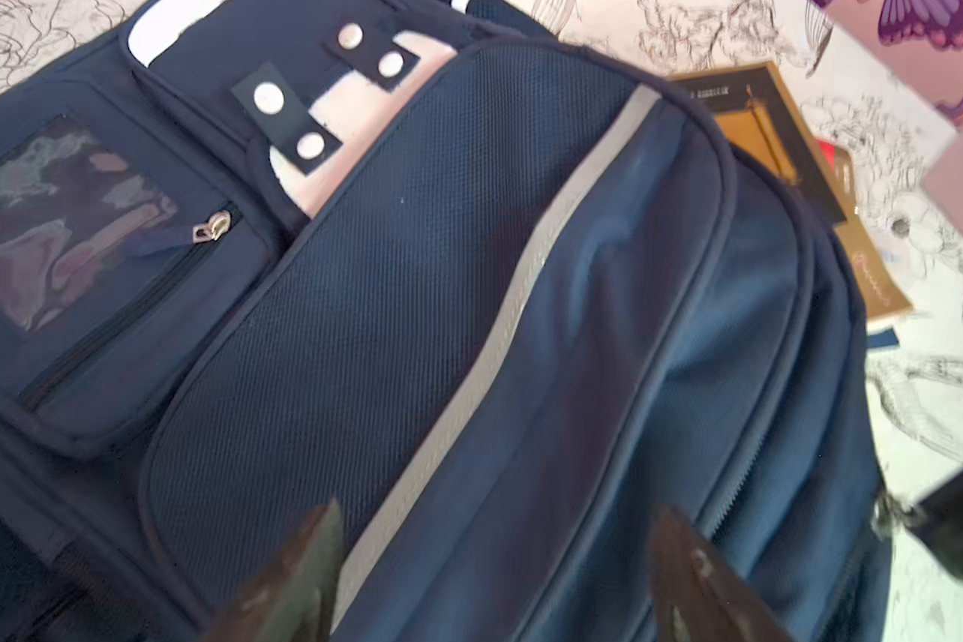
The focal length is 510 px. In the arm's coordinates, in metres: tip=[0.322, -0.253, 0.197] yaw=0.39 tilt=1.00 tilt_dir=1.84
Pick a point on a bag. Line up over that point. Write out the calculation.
Bag: pixel (339, 243)
Where the gripper would land: (439, 549)
Gap right in the image ≈ -0.050 m
Gap up in the image ≈ 0.116 m
Image right, in the arm's axes = (cos(yaw), sin(yaw)) = (cos(0.39), sin(0.39)) = (0.925, 0.380)
Image up, in the arm's axes = (-sin(yaw), cos(yaw)) = (-0.380, 0.925)
Move = gap right · image right + gap up · image up = -0.050 · (0.925, 0.380) + 0.116 · (-0.380, 0.925) = (-0.090, 0.088) m
Goal = tip + move = (0.322, -0.253) + (-0.090, 0.088) = (0.232, -0.165) m
Length of the move = √((-0.090)² + 0.088²) = 0.126 m
Lined up before the move (within 0.02 m)? 0.126 ≥ 0.02, so no
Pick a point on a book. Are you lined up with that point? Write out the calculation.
Book: pixel (749, 102)
Where the gripper would land: (439, 549)
Gap right in the image ≈ 0.228 m
Gap up in the image ≈ 0.278 m
Image right, in the arm's axes = (cos(yaw), sin(yaw)) = (cos(0.39), sin(0.39)) = (0.925, 0.380)
Image up, in the arm's axes = (-sin(yaw), cos(yaw)) = (-0.380, 0.925)
Move = gap right · image right + gap up · image up = 0.228 · (0.925, 0.380) + 0.278 · (-0.380, 0.925) = (0.105, 0.344) m
Goal = tip + move = (0.322, -0.253) + (0.105, 0.344) = (0.427, 0.091) m
Length of the move = √(0.105² + 0.344²) = 0.360 m
Lined up (within 0.02 m)? 0.360 ≥ 0.02, so no
